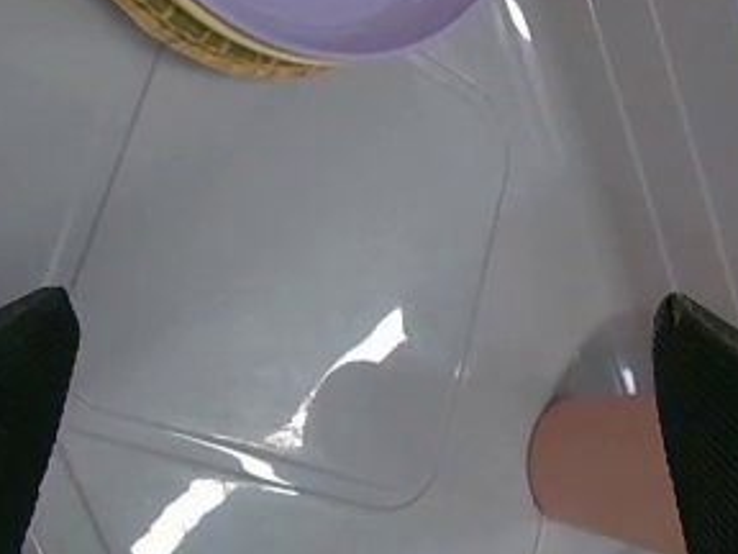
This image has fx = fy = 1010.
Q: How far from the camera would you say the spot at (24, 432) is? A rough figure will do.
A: 13 centimeters
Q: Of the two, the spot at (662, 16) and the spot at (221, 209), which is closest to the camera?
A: the spot at (221, 209)
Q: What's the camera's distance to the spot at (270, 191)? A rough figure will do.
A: 39 centimeters
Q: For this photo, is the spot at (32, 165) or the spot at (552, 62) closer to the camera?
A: the spot at (32, 165)
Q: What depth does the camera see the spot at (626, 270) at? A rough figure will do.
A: 54 centimeters
